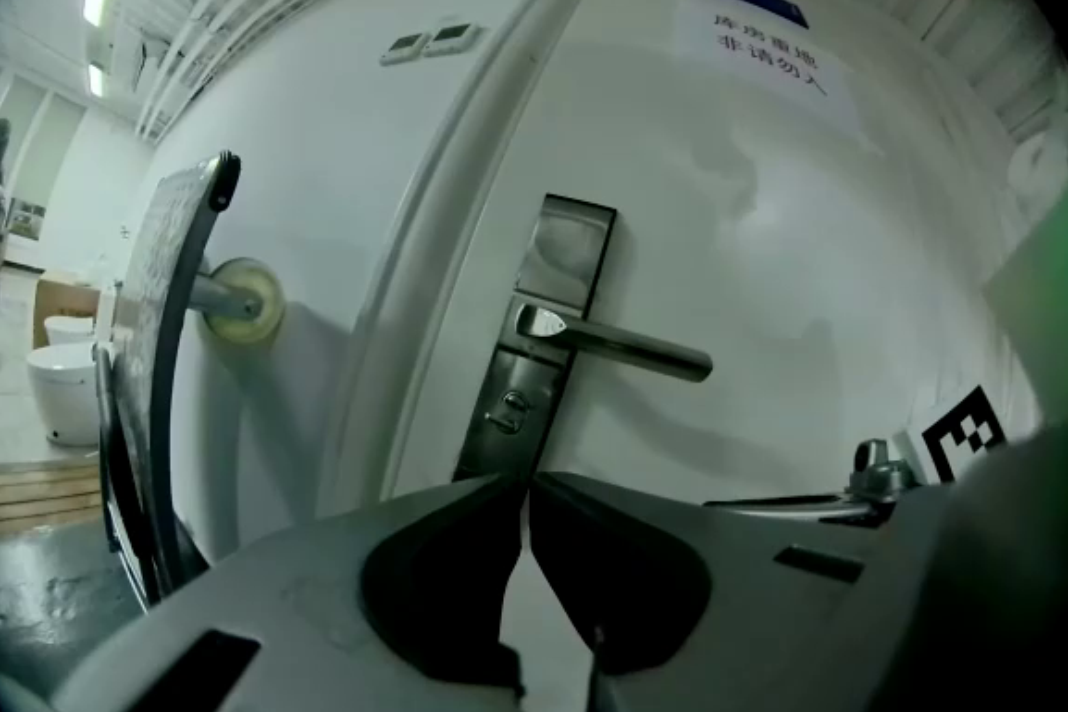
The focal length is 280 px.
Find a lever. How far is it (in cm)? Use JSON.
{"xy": [539, 324], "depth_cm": 17.6}
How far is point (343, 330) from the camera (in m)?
0.33
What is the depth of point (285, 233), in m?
0.38
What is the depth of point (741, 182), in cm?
21.6
